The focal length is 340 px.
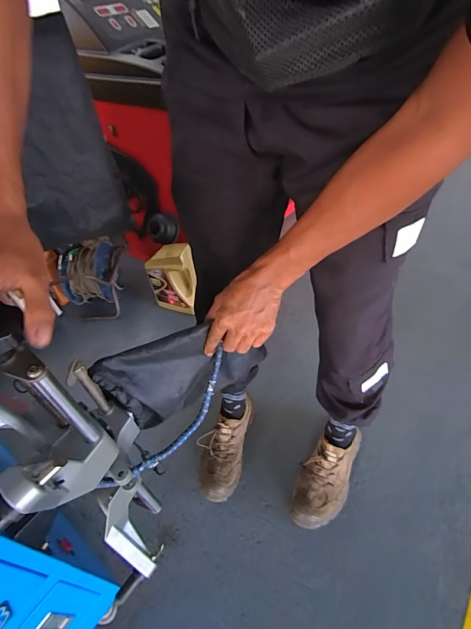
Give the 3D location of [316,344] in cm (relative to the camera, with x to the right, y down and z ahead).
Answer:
(25.7, 9.6, 107.3)

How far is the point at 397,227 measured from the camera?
1.361 ft

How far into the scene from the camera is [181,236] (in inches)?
49.47

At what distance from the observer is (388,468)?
91.6cm

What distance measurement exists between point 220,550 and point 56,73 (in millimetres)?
951

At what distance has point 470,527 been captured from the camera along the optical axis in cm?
77.2

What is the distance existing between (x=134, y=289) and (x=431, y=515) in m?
1.212

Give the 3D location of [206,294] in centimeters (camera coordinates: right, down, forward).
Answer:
(-5.1, -3.5, 59.5)

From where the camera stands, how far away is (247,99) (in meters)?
0.374

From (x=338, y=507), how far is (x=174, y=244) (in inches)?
36.55

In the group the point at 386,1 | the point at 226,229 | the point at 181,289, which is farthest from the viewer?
the point at 181,289

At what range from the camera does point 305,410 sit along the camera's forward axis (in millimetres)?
1000

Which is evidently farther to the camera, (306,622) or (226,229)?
(306,622)

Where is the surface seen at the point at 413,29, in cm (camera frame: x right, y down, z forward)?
(15.7, -25.1, 29.7)

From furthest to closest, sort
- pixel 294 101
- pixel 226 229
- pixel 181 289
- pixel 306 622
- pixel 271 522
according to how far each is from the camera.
pixel 181 289
pixel 271 522
pixel 306 622
pixel 226 229
pixel 294 101

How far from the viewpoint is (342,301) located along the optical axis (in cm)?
48.5

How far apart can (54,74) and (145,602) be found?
966 millimetres

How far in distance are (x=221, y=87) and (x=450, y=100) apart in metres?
0.237

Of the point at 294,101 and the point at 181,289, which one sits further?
the point at 181,289

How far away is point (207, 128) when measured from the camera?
407 mm

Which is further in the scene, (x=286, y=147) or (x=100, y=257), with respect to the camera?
(x=100, y=257)

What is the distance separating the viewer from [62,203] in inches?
20.69

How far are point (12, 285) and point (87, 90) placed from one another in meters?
0.329
